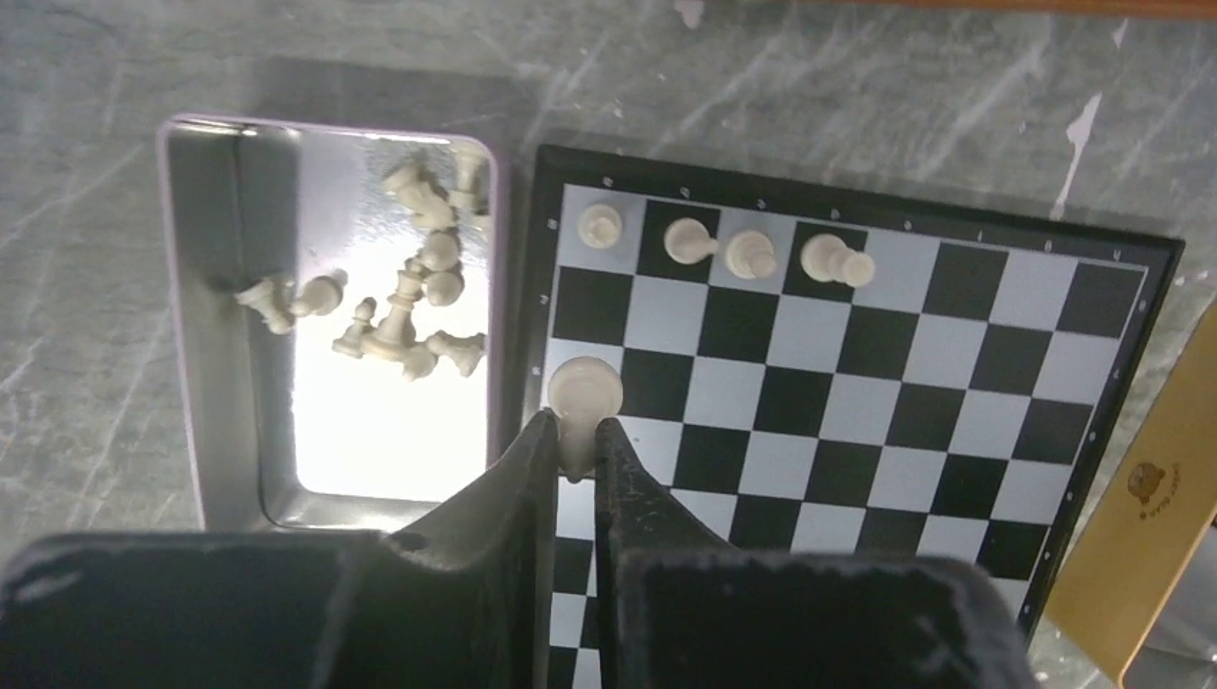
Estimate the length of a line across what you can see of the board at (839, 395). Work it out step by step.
Real size ~ 27.6 cm
Endpoints: (521, 346), (1107, 437)
Size in the image = sqrt((1107 - 521)**2 + (437 - 346)**2) = 593 px
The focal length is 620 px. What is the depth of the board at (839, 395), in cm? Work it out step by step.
Distance = focal length * real size / size in the image = 620 * 27.6 / 593 = 28.9 cm
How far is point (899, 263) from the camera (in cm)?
26.2
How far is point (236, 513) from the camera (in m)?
0.276
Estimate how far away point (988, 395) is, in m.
0.280
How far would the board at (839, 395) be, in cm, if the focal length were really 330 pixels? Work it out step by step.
Distance = focal length * real size / size in the image = 330 * 27.6 / 593 = 15.4 cm
